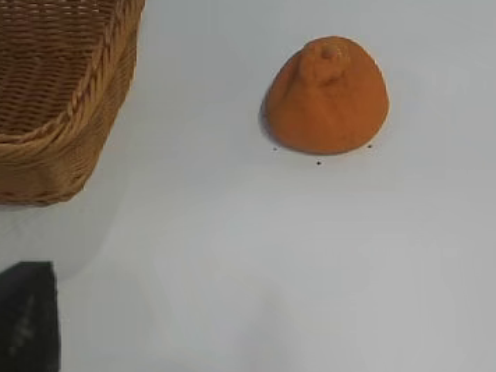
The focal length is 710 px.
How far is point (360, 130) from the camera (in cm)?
45.5
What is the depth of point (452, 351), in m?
0.37
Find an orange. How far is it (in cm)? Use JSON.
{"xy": [328, 98], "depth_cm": 43.9}
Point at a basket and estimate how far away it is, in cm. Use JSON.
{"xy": [94, 78], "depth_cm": 41.8}
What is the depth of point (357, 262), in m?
0.41
